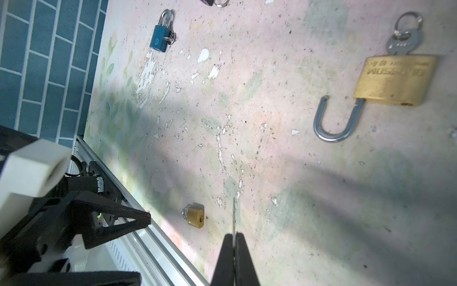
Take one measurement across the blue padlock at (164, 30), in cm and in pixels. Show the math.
Actual span ≈ 3.7 cm
Opposite edges: (154, 27), (174, 33)
Apparent span = √((174 - 154)² + (33 - 27)²) = 21 px
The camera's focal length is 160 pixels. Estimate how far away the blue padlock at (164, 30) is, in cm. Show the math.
Distance from the camera = focal length × actual span / apparent span = 160 × 3.7 / 21 = 28.2 cm
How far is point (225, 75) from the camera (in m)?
0.197
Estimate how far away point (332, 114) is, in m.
0.131
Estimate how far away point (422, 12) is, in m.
0.106
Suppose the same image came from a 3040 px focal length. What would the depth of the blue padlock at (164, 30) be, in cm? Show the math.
Distance from the camera = focal length × actual span / apparent span = 3040 × 3.7 / 21 = 535.6 cm
